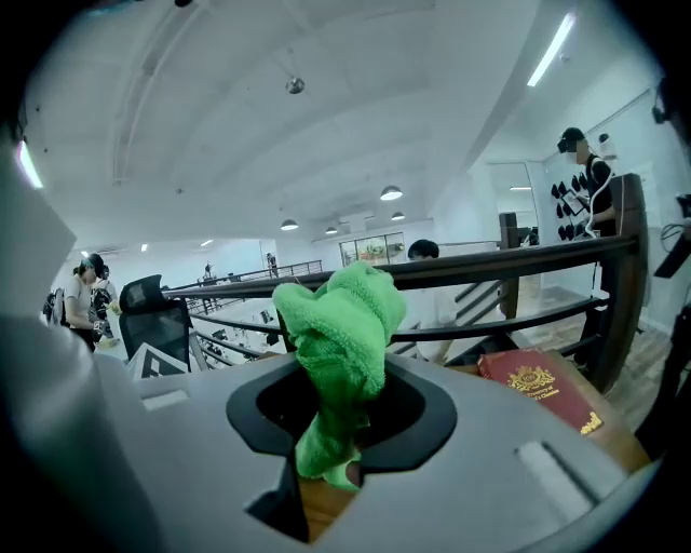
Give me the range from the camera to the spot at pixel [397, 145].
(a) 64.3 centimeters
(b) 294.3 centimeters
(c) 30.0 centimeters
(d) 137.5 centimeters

b

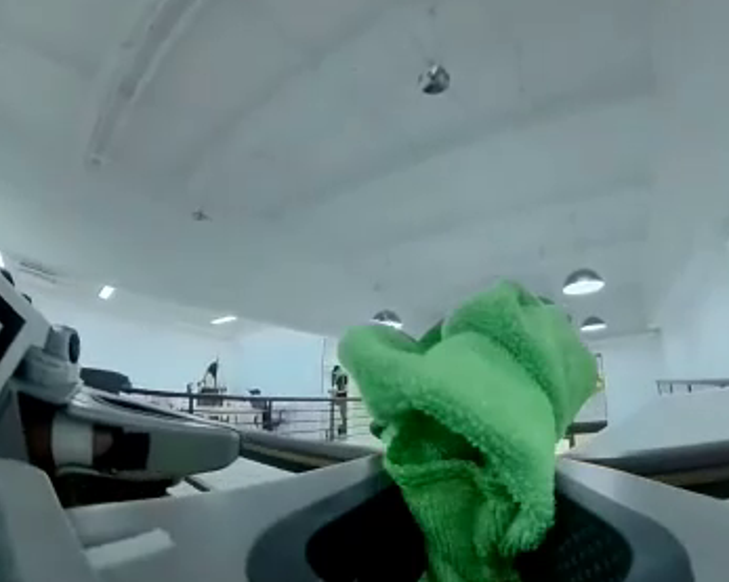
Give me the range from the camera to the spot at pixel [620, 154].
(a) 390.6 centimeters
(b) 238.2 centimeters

b

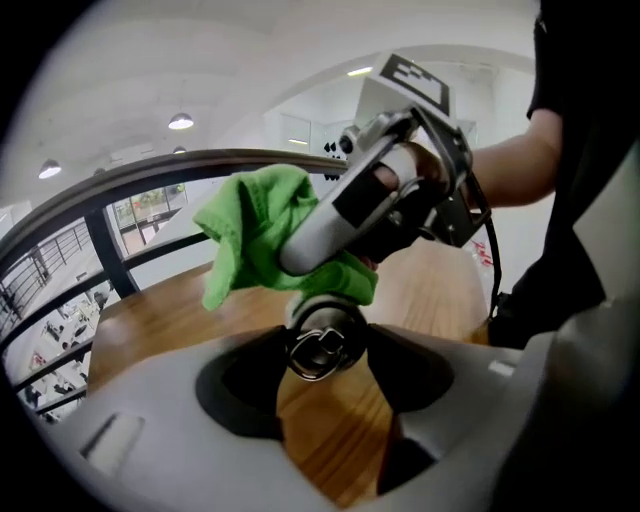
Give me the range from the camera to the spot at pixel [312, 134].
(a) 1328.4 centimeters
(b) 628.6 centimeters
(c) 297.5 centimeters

c

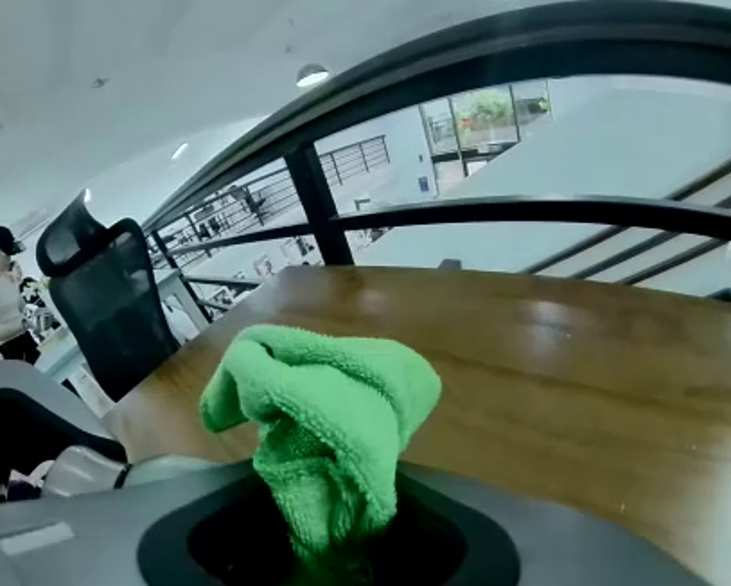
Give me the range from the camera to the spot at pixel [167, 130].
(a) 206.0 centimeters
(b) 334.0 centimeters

b

